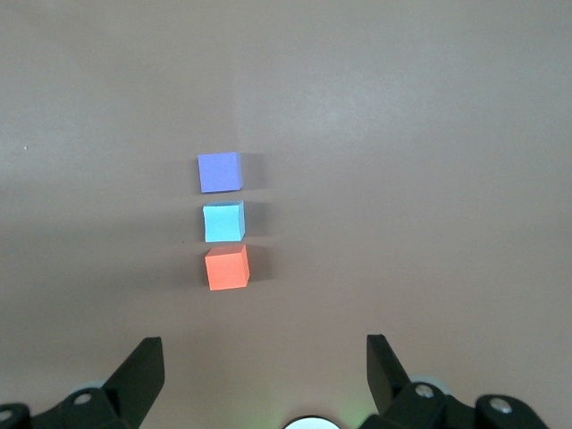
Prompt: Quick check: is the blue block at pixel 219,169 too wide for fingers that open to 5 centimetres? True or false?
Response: True.

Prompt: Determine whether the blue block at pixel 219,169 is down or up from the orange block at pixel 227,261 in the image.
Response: Up.

